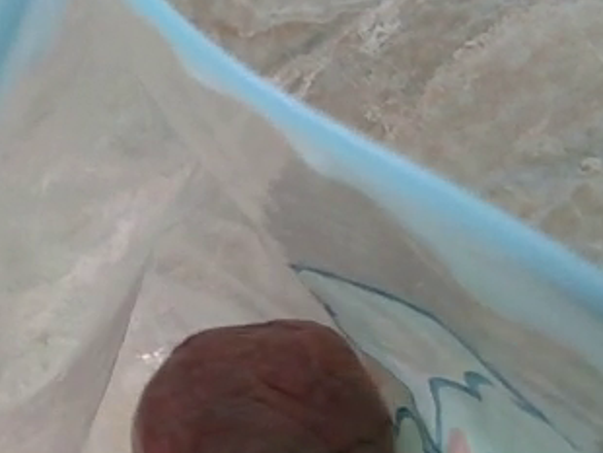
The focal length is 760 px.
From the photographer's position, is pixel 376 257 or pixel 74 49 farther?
pixel 74 49

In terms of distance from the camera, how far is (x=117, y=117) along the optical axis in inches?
14.44

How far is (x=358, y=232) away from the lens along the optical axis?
0.985 ft

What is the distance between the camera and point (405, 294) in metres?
0.293

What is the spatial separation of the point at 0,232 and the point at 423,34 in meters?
0.230

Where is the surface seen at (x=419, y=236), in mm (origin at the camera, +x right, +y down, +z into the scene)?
(44, 4, 291)

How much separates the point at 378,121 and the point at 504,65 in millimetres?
52

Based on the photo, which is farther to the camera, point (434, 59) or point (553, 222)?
point (434, 59)

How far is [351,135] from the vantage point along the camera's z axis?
0.315 meters

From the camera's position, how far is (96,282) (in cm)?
34.9

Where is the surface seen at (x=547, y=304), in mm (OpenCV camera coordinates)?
(84, 27, 268)

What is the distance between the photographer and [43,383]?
0.348 metres

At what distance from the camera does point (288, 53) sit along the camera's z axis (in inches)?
13.28

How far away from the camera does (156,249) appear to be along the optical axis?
0.337 metres

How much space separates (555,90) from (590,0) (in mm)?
36

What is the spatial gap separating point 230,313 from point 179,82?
11.4cm

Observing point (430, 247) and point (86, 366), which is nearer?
point (430, 247)

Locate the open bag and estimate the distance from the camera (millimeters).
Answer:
(82, 350), 344 millimeters
